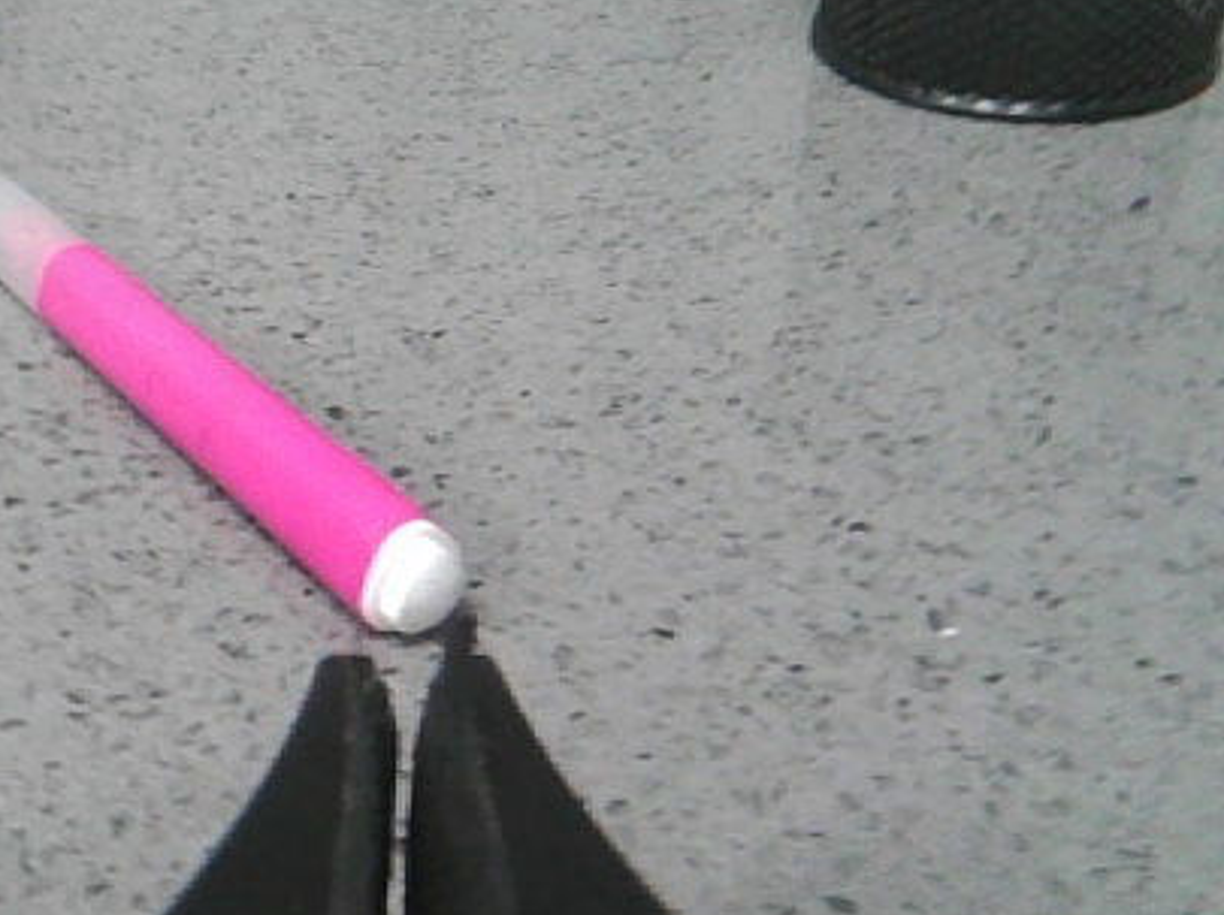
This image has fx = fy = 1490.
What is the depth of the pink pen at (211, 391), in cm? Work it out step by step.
Real size ≈ 1.5 cm
Edges: (170, 436), (240, 361)
Size in pixels = √((240 - 170)² + (436 - 361)²) = 103 px
Depth = focal length × real size / size in pixels = 1490 × 1.5 / 103 = 21.7 cm
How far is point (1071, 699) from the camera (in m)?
0.17
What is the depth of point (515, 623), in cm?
18.9
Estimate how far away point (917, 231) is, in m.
0.26
